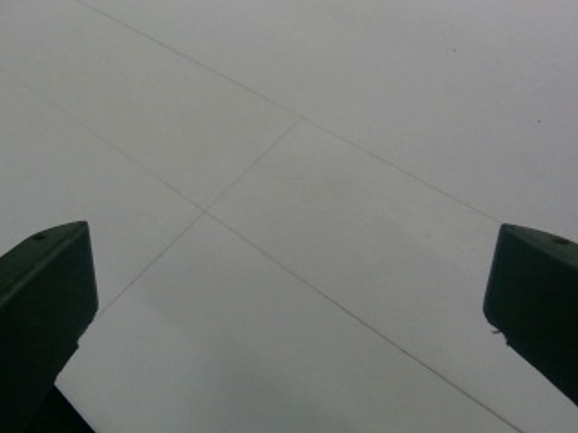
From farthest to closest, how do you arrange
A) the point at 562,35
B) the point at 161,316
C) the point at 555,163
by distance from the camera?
the point at 562,35 → the point at 555,163 → the point at 161,316

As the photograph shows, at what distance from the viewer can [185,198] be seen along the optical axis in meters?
0.223

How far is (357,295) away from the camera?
0.653 feet

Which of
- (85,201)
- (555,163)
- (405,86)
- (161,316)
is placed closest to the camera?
(161,316)

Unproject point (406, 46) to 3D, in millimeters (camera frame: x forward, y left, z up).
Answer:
(305, -87, 127)

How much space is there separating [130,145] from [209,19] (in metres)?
0.141

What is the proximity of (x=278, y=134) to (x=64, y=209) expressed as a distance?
0.135m

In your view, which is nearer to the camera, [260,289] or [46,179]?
[260,289]

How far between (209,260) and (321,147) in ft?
0.327

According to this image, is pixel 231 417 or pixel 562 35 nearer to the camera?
pixel 231 417

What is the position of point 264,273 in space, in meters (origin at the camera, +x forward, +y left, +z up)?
(0.202, 0.013, -0.029)

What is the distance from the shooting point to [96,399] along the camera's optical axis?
0.166 meters

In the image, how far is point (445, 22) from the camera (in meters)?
0.324

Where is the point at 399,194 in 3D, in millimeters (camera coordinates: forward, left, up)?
(232, -62, 12)

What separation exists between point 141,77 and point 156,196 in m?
0.107

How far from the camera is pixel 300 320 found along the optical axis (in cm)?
19.1

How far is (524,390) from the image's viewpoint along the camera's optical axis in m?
0.181

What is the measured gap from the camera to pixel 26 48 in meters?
0.287

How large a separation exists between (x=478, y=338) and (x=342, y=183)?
0.103 m

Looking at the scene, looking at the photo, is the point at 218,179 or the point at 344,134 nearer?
the point at 218,179

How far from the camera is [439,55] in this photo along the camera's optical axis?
11.86 inches

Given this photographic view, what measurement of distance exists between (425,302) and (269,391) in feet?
0.282

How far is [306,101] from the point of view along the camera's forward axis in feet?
0.882
